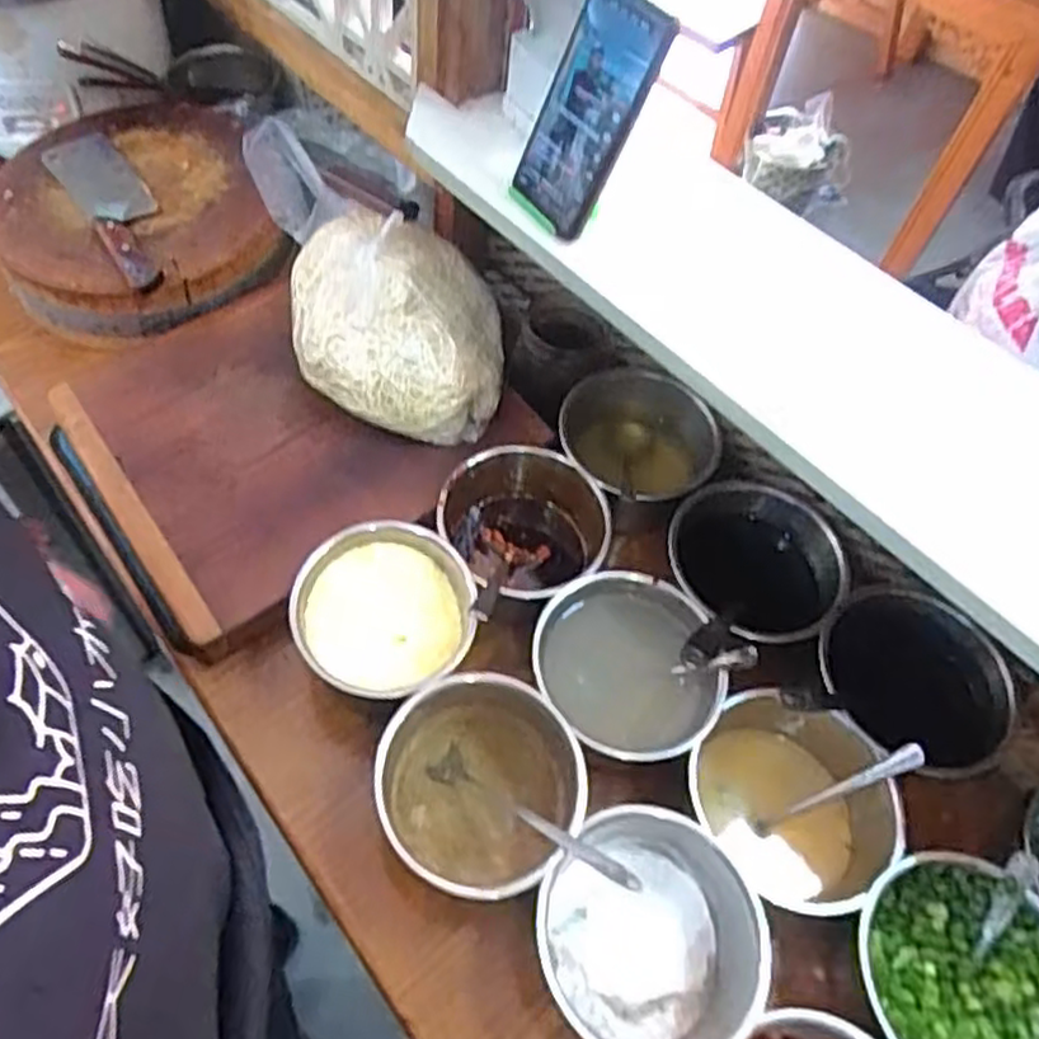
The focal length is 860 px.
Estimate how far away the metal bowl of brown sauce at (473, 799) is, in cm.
58.9
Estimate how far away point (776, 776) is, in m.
0.545
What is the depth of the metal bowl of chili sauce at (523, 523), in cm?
71.1
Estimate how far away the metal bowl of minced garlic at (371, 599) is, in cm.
65.6
